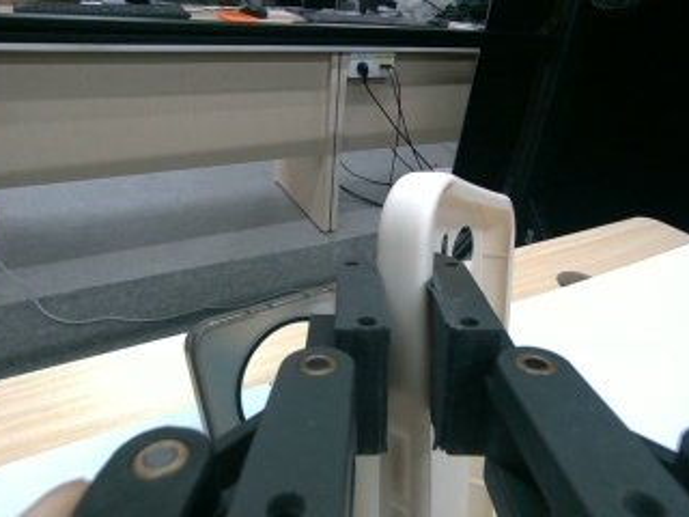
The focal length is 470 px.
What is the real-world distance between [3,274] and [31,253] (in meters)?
0.132

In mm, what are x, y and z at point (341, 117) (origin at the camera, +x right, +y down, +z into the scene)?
(-11, -483, 1603)

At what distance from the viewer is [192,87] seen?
138.2 centimetres

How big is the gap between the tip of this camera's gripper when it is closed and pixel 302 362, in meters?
0.047

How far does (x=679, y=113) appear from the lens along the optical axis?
1054 mm

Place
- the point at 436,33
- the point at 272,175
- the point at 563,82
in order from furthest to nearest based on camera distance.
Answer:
1. the point at 272,175
2. the point at 563,82
3. the point at 436,33

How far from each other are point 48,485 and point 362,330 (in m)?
0.273

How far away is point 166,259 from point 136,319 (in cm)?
32.3

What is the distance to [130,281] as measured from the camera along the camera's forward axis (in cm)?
153.4

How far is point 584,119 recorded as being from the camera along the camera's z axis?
127.3 cm

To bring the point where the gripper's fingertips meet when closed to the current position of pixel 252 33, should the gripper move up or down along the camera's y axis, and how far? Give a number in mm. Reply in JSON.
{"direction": "up", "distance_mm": 469}

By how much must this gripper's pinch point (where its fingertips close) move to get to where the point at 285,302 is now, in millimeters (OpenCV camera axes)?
(-35, 9, 64)

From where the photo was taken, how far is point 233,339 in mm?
164

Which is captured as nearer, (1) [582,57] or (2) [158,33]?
(2) [158,33]

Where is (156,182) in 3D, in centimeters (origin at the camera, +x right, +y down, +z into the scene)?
(-87.2, -35.4, 219.0)

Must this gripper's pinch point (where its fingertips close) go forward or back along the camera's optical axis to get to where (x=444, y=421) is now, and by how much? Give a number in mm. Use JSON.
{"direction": "back", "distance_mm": 33}

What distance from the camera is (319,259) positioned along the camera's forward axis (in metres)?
1.698

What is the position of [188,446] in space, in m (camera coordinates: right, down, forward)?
(-0.019, 0.023, 0.057)

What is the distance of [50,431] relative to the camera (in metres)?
0.312

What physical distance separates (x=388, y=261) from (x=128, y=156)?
1502 millimetres

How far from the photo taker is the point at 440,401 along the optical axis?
0.270ft

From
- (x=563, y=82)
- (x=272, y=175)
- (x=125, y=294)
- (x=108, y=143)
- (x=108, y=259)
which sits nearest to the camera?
(x=563, y=82)

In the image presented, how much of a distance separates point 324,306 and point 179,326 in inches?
50.54

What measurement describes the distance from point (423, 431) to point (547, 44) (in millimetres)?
1438

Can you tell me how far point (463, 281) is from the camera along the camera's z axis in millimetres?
94

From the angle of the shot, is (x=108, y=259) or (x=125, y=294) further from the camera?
(x=108, y=259)

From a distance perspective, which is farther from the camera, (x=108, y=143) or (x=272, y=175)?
(x=272, y=175)
